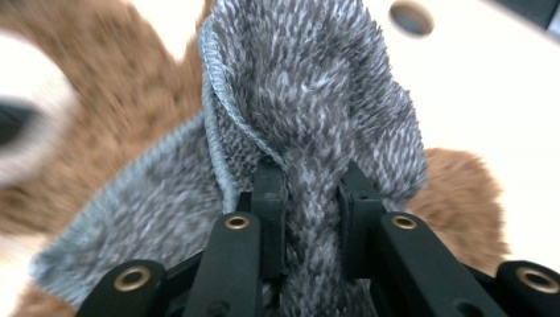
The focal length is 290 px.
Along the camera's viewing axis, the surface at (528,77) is 288 mm out.
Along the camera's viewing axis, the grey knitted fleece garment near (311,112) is 89 mm out.
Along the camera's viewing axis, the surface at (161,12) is 245 mm out.
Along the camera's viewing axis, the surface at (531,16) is 322 mm out.
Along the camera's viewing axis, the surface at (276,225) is 78 mm out.
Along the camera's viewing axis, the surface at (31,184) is 166 mm out.
